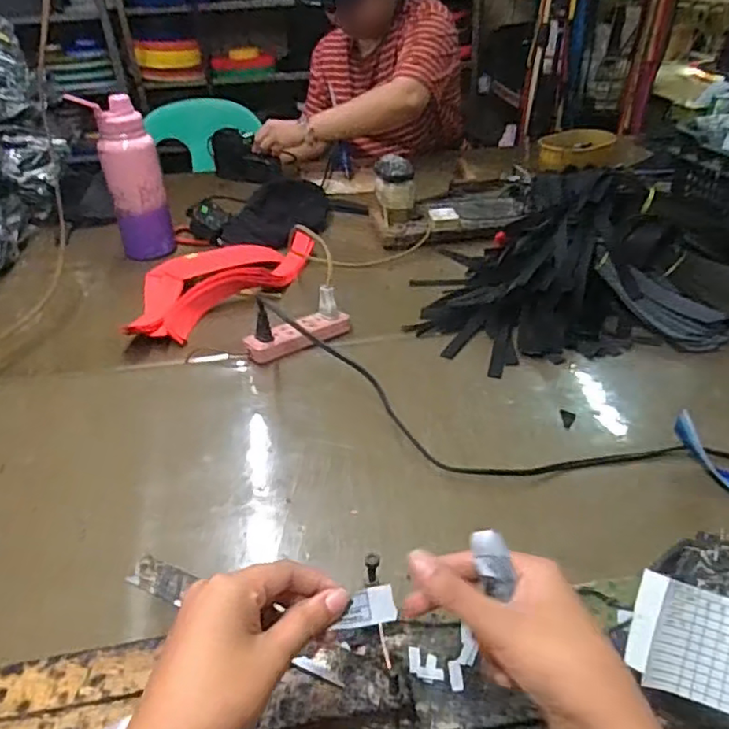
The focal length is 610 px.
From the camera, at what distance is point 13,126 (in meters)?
1.12

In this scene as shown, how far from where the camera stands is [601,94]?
205.3cm

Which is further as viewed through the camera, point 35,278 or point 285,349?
point 35,278

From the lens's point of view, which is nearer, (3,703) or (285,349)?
(3,703)

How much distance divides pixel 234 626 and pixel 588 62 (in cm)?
212.0

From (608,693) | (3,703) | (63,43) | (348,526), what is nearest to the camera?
(608,693)

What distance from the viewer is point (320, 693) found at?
387 millimetres

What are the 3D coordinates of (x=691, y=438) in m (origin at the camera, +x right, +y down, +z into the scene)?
(0.313, 0.071, 0.582)

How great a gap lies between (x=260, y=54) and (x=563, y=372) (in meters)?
2.15

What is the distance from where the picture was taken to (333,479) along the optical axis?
59.5 cm

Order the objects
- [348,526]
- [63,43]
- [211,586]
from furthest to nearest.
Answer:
[63,43]
[348,526]
[211,586]

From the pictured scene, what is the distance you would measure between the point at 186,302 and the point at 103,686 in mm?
584

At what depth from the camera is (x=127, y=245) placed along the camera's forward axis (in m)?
1.07

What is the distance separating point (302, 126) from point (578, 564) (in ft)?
3.69

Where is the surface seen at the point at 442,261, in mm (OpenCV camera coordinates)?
(131, -172, 1018)

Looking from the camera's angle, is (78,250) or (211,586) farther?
(78,250)

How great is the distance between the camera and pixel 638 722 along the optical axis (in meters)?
0.27

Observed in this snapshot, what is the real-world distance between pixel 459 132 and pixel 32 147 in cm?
103.2

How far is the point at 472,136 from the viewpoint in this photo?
247.2 centimetres

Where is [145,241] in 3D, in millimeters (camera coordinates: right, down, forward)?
(-392, -220, 1087)

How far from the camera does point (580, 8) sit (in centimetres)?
183.1

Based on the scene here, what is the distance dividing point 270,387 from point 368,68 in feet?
3.73

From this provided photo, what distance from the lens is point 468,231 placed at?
1.07 m
